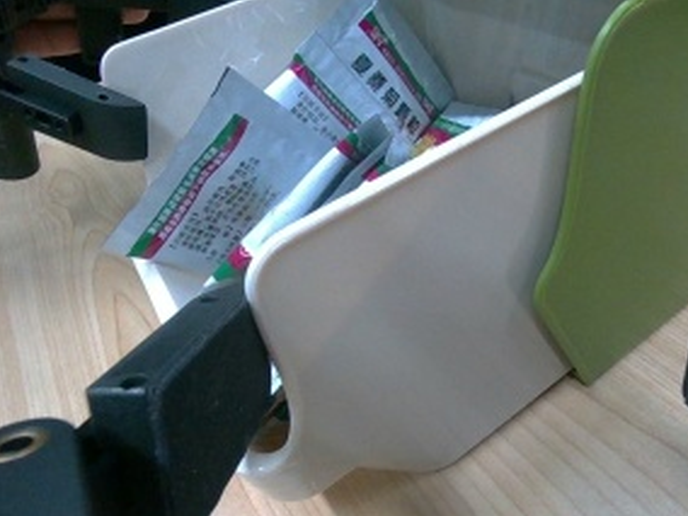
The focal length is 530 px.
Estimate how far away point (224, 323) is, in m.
0.074
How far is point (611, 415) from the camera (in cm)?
17.9
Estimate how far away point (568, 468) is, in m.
0.167
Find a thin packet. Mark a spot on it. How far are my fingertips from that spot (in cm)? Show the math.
Where the fingertips would meet: pixel (467, 318), depth ≈ 11.2 cm
Thin packet: pixel (245, 153), depth ≈ 17.8 cm
Ahead = object depth - fingertip depth = 17.8 - 11.2 = 6.6 cm
Right of the fingertips ≈ -7.0 cm
Down from the fingertips ≈ -5.2 cm
Distance = sqrt(ahead^2 + right^2 + down^2) = sqrt(6.6^2 + (-7.0)^2 + (-5.2)^2) = 10.9 cm
